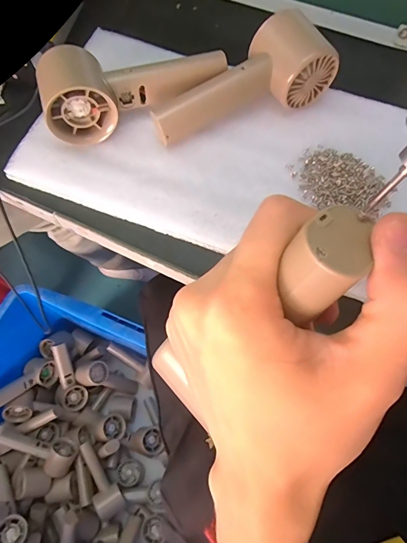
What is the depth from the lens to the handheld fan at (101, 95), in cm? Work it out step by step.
Edge pixels: (38, 60), (226, 70)
Actual span parallel to the image plane ≈ 15.7 cm
Apparent span = √((226 - 38)² + (70 - 60)²) = 188 px
Focal length ≈ 360 px
Distance from the camera = focal length · actual span / apparent span = 360 · 15.7 / 188 = 30.1 cm
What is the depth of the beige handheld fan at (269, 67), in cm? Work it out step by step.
Edge pixels: (165, 145), (313, 25)
Actual span parallel to the image plane ≈ 16.7 cm
Apparent span = √((313 - 165)² + (145 - 25)²) = 191 px
Distance from the camera = focal length · actual span / apparent span = 360 · 16.7 / 191 = 31.5 cm
